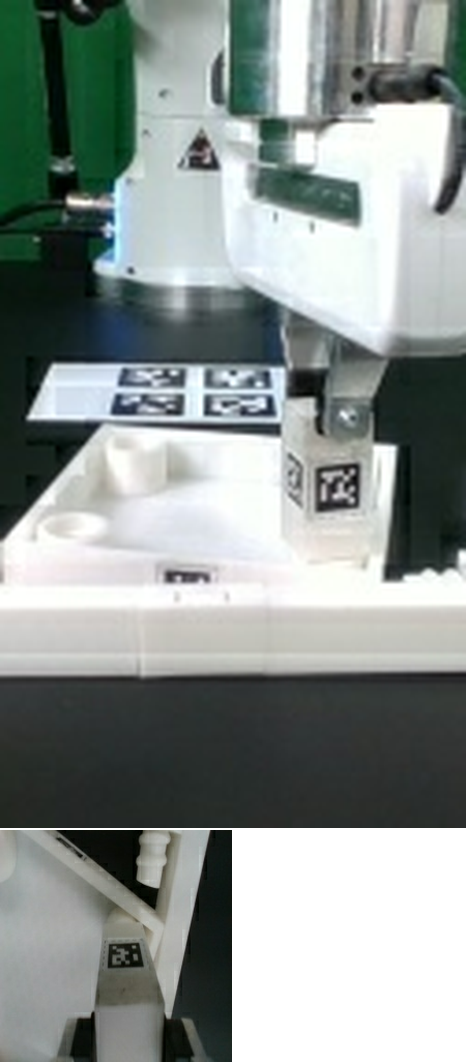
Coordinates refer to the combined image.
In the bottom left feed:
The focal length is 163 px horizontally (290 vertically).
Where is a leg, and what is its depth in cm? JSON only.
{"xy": [128, 985], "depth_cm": 7.3}
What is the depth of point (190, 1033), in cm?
7.5
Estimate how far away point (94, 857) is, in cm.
14.5
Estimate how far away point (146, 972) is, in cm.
7.9
